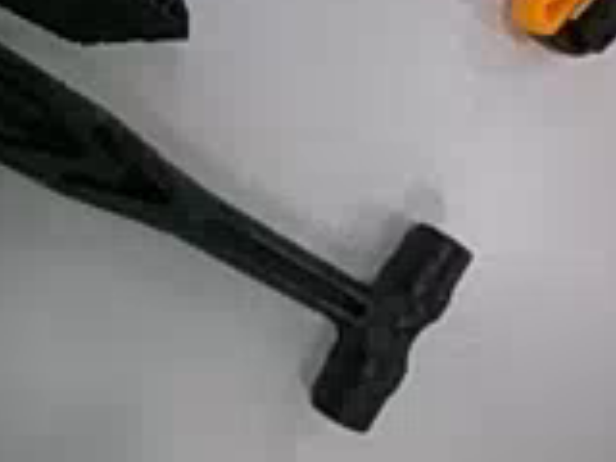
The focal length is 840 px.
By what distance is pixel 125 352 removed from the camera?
0.24 meters

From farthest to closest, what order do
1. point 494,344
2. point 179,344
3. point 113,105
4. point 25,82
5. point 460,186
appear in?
1. point 494,344
2. point 460,186
3. point 179,344
4. point 113,105
5. point 25,82

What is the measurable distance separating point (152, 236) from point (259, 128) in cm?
4.1

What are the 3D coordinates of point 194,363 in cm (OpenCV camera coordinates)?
(-3.1, 3.9, 25.4)

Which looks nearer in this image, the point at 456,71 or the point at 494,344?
the point at 456,71

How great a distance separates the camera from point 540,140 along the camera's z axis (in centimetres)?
30.9

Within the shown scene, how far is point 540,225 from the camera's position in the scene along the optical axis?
1.076 ft

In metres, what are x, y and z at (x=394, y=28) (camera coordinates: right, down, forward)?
(0.027, -0.060, 0.253)

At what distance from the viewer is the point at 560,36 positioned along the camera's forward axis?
273 millimetres

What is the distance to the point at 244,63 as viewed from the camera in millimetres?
229

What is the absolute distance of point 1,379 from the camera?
0.728 feet

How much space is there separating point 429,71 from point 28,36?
0.12 m

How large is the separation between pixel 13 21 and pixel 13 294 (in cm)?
6.3

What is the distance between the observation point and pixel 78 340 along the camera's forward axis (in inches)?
9.06

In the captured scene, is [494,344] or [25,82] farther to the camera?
[494,344]

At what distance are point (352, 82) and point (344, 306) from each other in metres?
0.07

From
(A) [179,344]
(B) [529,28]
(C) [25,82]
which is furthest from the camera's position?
(B) [529,28]

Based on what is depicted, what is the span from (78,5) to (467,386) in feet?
0.69

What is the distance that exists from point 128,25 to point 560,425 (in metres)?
0.29

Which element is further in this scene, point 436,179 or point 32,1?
point 436,179

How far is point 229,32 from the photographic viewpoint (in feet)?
0.73

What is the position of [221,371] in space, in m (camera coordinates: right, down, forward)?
(-0.024, 0.042, 0.260)

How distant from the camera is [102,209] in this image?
0.21 metres
